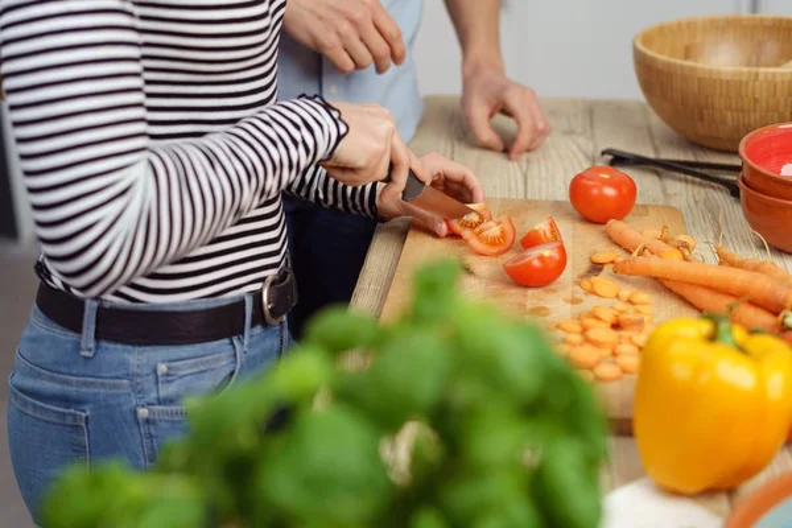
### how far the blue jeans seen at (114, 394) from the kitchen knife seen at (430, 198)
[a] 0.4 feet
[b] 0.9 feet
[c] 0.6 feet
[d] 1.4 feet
[d] 1.4 feet

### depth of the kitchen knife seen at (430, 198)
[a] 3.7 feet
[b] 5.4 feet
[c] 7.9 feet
[b] 5.4 feet

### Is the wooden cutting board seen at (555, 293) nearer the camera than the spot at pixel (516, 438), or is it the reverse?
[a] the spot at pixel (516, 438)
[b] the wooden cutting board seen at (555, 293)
[a] the spot at pixel (516, 438)

